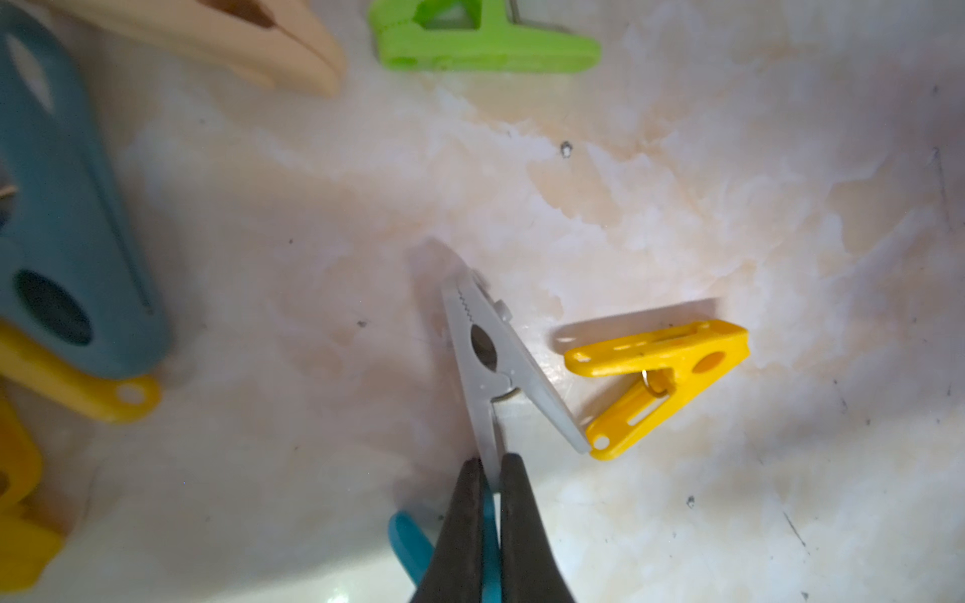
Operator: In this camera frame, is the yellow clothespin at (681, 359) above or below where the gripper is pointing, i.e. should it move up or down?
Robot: Up
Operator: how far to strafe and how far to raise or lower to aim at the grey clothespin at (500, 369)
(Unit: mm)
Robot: Right: 4 mm, up: 35 mm
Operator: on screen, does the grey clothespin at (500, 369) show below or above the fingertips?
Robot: Above
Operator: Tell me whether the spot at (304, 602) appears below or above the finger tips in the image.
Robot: Below
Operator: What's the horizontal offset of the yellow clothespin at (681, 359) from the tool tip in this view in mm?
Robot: Right: 54 mm
